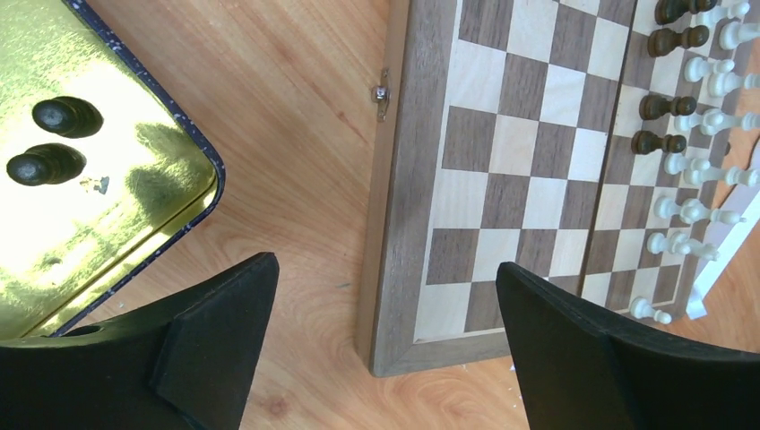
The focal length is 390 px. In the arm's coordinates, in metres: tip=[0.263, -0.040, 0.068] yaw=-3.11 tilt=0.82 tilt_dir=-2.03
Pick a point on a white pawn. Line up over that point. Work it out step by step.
White pawn: pixel (642, 311)
Where the gripper would land: (334, 235)
Error right in the picture ≈ 0.228 m
Error up in the picture ≈ -0.071 m
Picture right, in the arm's axes = (cos(yaw), sin(yaw)) = (cos(-3.11), sin(-3.11)) = (-1.000, -0.032)
Picture up, in the arm's axes = (-sin(yaw), cos(yaw)) = (0.032, -1.000)
Move = error right * picture right + error up * picture up = 0.228 * (-1.000, -0.032) + (-0.071) * (0.032, -1.000) = (-0.230, 0.064) m
Goal = tip + move = (0.263, -0.040) + (-0.230, 0.064) = (0.033, 0.024) m
Distance to move = sqrt((-0.230)^2 + 0.064^2) = 0.239 m
Lined up before the move (within 0.02 m)? 0.239 >= 0.02, so no
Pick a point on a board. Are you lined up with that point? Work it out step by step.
Board: pixel (499, 151)
Where the gripper would land: (334, 235)
Error right in the picture ≈ 0.082 m
Error up in the picture ≈ 0.044 m
Picture right, in the arm's axes = (cos(yaw), sin(yaw)) = (cos(-3.11), sin(-3.11)) = (-1.000, -0.032)
Picture up, in the arm's axes = (-sin(yaw), cos(yaw)) = (0.032, -1.000)
Move = error right * picture right + error up * picture up = 0.082 * (-1.000, -0.032) + 0.044 * (0.032, -1.000) = (-0.081, -0.047) m
Goal = tip + move = (0.263, -0.040) + (-0.081, -0.047) = (0.182, -0.087) m
Distance to move = sqrt((-0.081)^2 + (-0.047)^2) = 0.094 m
Lined up (within 0.02 m)? 0.094 >= 0.02, so no
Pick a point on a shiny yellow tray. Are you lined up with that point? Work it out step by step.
Shiny yellow tray: pixel (85, 226)
Where the gripper would land: (334, 235)
Error right in the picture ≈ -0.106 m
Error up in the picture ≈ 0.012 m
Picture right, in the arm's axes = (cos(yaw), sin(yaw)) = (cos(-3.11), sin(-3.11)) = (-1.000, -0.032)
Picture up, in the arm's axes = (-sin(yaw), cos(yaw)) = (0.032, -1.000)
Move = error right * picture right + error up * picture up = -0.106 * (-1.000, -0.032) + 0.012 * (0.032, -1.000) = (0.106, -0.009) m
Goal = tip + move = (0.263, -0.040) + (0.106, -0.009) = (0.369, -0.049) m
Distance to move = sqrt(0.106^2 + (-0.009)^2) = 0.106 m
Lined up (within 0.02 m)? 0.106 >= 0.02, so no
